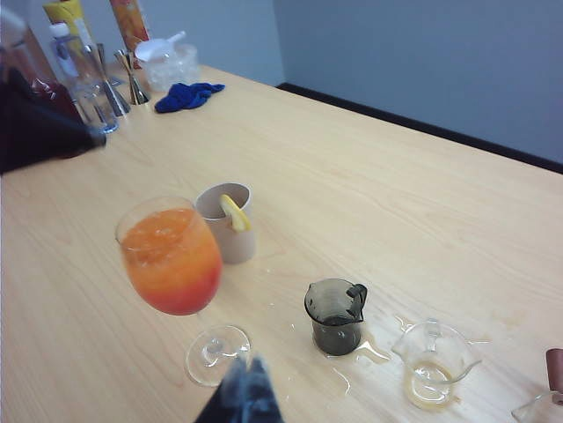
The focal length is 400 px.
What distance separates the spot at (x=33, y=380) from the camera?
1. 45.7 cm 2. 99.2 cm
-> 1. 45.7 cm
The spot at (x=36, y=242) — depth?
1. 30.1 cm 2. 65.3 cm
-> 2. 65.3 cm
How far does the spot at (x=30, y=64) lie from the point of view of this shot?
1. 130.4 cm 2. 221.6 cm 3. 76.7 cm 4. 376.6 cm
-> 3. 76.7 cm
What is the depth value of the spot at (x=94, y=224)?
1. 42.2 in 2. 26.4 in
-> 2. 26.4 in
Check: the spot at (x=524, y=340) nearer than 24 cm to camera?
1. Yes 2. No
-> 2. No
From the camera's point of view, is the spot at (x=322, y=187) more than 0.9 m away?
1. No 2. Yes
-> 1. No
